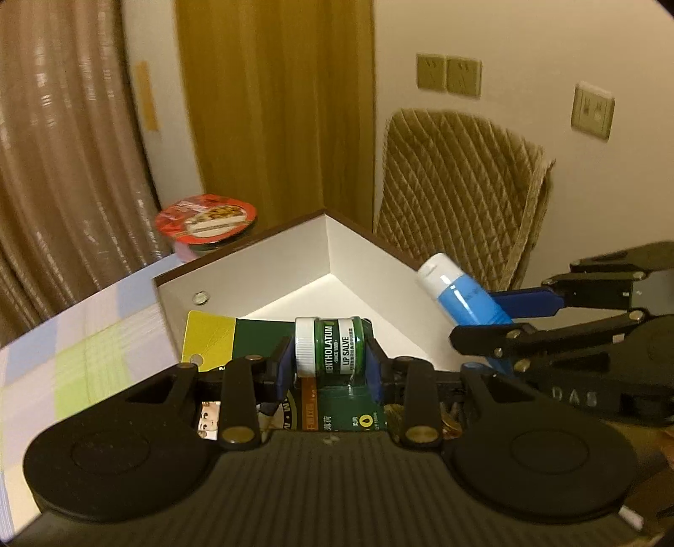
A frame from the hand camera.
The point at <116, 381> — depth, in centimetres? 32.5
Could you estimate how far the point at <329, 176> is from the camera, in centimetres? 78.0
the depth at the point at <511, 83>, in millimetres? 466
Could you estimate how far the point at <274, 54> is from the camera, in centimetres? 51.9
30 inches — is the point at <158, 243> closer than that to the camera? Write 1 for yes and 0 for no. 0
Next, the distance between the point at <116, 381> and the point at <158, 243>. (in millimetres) 1142
